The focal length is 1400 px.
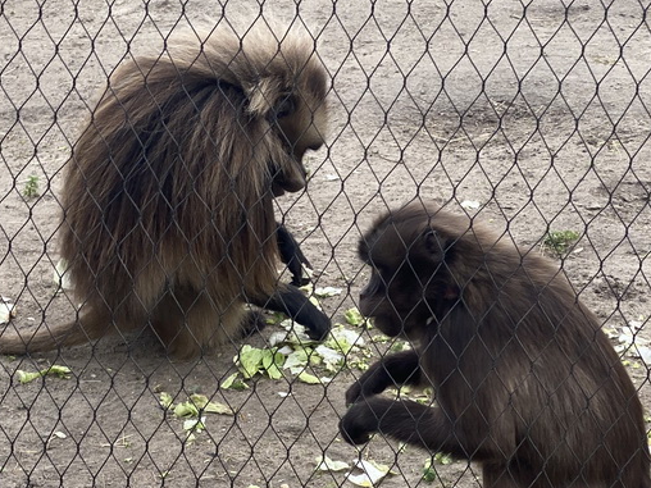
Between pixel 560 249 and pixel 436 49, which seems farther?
pixel 436 49

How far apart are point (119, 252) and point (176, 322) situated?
0.40 metres

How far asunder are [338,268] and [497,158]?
143cm

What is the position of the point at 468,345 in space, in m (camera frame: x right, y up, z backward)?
(0.45, -0.32, -4.40)

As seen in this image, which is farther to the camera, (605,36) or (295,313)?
(605,36)

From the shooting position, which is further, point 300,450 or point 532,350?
point 300,450

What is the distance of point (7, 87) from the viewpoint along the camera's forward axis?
823cm

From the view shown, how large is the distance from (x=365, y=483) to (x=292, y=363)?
939mm

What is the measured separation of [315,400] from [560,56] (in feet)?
12.0

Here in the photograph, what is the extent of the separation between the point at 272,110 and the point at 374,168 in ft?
6.07

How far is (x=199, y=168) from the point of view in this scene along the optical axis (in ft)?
17.9

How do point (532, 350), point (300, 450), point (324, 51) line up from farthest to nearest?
point (324, 51)
point (300, 450)
point (532, 350)

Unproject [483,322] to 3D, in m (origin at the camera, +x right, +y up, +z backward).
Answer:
(0.50, -0.25, -4.41)

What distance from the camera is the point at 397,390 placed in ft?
16.6

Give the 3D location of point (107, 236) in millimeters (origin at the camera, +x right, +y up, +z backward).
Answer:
(-878, 30, -5649)

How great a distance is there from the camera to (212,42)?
18.6ft

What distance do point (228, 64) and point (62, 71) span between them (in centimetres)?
318

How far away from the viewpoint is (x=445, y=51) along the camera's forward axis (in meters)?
8.66

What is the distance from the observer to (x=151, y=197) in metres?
5.50

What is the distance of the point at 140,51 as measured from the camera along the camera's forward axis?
27.2 ft

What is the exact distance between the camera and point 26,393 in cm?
561

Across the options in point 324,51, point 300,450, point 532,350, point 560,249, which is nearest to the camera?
point 532,350

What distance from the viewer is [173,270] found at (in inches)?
222
